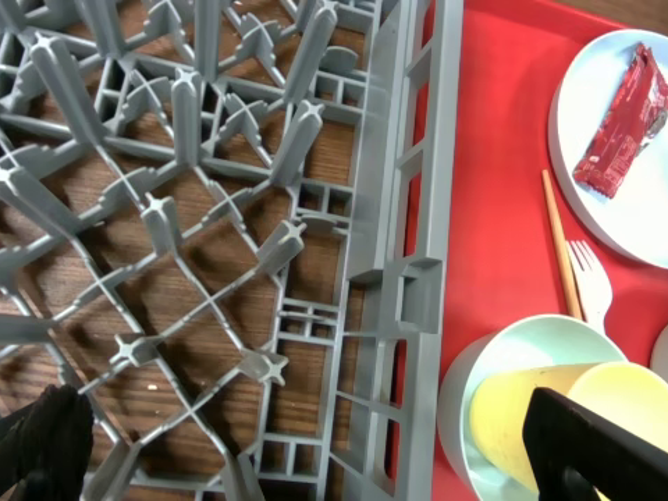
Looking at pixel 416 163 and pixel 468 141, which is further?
pixel 468 141

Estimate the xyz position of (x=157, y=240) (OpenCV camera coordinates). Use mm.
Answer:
(-79, -5, 199)

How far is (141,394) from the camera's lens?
0.757 feet

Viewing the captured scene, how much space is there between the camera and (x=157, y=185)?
243 millimetres

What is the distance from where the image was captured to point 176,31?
0.253 meters

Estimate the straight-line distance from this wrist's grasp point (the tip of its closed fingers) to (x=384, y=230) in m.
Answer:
0.142

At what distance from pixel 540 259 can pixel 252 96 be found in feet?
0.721

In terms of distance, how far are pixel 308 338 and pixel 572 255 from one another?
199 millimetres

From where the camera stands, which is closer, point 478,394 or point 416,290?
point 416,290

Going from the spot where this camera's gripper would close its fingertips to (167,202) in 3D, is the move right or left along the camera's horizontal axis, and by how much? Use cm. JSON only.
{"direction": "left", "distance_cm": 5.4}

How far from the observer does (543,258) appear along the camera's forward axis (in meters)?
0.319

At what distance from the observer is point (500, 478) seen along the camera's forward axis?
270 millimetres

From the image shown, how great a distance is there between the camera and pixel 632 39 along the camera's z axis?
351 mm

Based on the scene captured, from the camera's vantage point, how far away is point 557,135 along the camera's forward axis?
1.056 ft

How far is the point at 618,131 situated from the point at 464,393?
0.239 metres

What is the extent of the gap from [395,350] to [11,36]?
10.22 inches

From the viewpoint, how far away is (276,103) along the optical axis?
0.266 meters

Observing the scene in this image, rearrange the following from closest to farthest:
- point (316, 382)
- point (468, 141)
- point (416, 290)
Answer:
point (416, 290), point (316, 382), point (468, 141)

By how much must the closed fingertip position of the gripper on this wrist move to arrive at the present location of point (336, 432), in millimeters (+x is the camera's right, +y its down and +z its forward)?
(7, 67, 155)

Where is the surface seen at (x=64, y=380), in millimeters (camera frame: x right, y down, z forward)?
(-132, 64, 212)

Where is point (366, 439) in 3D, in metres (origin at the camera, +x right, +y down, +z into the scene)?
(0.015, 0.087, 0.209)

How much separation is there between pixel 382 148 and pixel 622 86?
22.5 cm

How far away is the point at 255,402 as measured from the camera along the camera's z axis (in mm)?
246

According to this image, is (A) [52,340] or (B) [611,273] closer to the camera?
(A) [52,340]

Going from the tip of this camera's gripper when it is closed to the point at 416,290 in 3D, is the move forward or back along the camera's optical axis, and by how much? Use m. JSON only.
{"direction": "forward", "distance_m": 0.102}

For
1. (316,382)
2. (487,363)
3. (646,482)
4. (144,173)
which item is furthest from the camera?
(487,363)

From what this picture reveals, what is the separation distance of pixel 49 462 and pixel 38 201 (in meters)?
0.127
